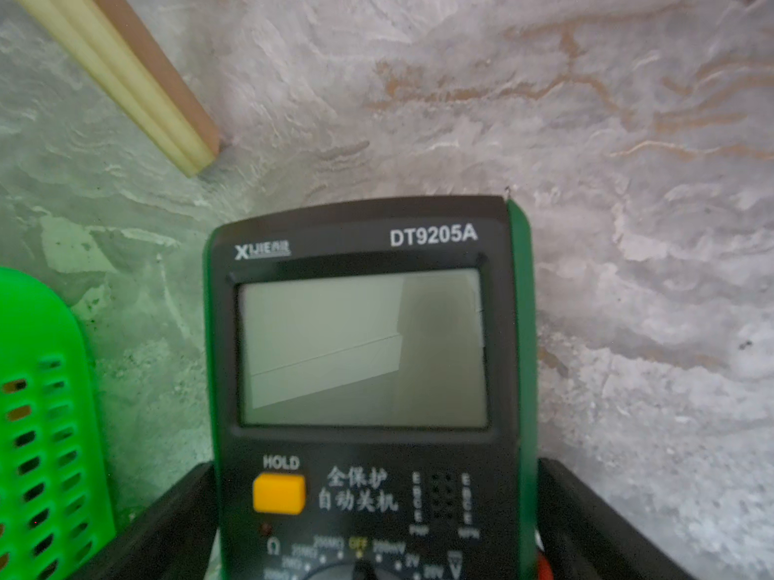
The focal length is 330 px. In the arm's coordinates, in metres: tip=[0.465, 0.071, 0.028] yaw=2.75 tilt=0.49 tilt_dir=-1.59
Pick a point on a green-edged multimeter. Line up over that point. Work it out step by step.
Green-edged multimeter: pixel (366, 349)
Spot straight below the gripper: (381, 481)
Error right in the image ~ -0.001 m
Error up in the image ~ 0.037 m
Image right, in the arm's axes = (cos(yaw), sin(yaw)) = (cos(2.75), sin(2.75)) = (-0.924, 0.382)
Image up, in the arm's axes = (-sin(yaw), cos(yaw)) = (-0.382, -0.924)
Move = error right * image right + error up * image up = -0.001 * (-0.924, 0.382) + 0.037 * (-0.382, -0.924) = (-0.013, -0.035) m
Target = tip + move = (0.465, 0.071) + (-0.013, -0.035) = (0.452, 0.036) m
Length of the move = sqrt((-0.013)**2 + (-0.035)**2) = 0.037 m
Lined up already (within 0.02 m)? 0.037 >= 0.02, so no
